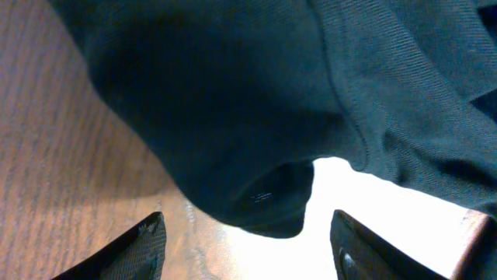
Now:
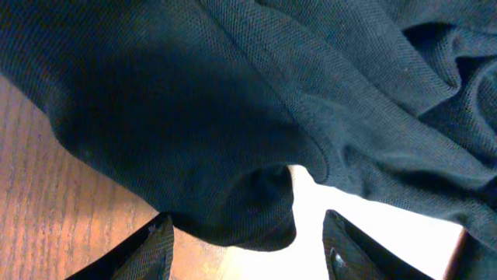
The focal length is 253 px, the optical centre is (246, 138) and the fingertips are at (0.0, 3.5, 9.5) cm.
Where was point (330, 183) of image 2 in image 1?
[368, 170]
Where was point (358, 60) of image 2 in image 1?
[424, 37]
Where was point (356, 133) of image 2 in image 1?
[400, 119]
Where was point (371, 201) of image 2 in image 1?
[406, 188]
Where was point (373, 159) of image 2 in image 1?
[413, 146]
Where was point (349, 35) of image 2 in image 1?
[419, 11]
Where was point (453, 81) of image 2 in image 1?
out of view
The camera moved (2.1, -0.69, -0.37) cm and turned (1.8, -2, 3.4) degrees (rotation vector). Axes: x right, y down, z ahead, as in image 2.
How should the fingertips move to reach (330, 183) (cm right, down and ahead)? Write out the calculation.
In image 1: (368, 170)
Lens distortion: small
Corrected for the turn = (368, 170) rotated by (-1.8, 2, -3.4) degrees = (382, 171)
Shift in x = 382 - 330 = 52 px
Pixels from centre = 382 - 246 = 136 px
Depth = (focal length * move right - pixels from centre * move ahead) / shift = (253 * 2.1 - 136 * (-0.37)) / 52 = (531.3 - (-50.32)) / 52 = 581.62 / 52 = 11.2 cm
Right of the camera = (x - centre x) * depth / focal length = (330 - 246) * 11.2 / 253 = 3.7 cm
Down from the camera = (y - centre y) * depth / focal length = (183 - 138) * 11.2 / 253 = 2.0 cm
From the fingertips = (right, down, depth) - fingertips = (3.7, 2.0, 11.2) - (0.0, 3.5, 9.5) = (3.7, -1.5, 1.7) cm
Would closing now pinch that exact spot? no
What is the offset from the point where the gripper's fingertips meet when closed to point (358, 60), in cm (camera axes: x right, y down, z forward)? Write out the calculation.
In image 1: (424, 37)
Lens distortion: small
Corrected for the turn = (424, 37) rotated by (-1.8, 2, -3.4) degrees = (429, 33)
Shift in x = 429 - 358 = 71 px
Pixels from centre = 429 - 246 = 183 px
Depth = (focal length * move right - pixels from centre * move ahead) / shift = (253 * 2.1 - 183 * (-0.37)) / 71 = (531.3 - (-67.71)) / 71 = 599.01 / 71 = 8.4 cm
Right of the camera = (x - centre x) * depth / focal length = (358 - 246) * 8.4 / 253 = 3.7 cm
Down from the camera = (y - centre y) * depth / focal length = (60 - 138) * 8.4 / 253 = -2.6 cm
From the fingertips = (right, down, depth) - fingertips = (3.7, -2.6, 8.4) - (0.0, 3.5, 9.5) = (3.7, -6.1, -1.1) cm
Would closing now pinch that exact spot? no
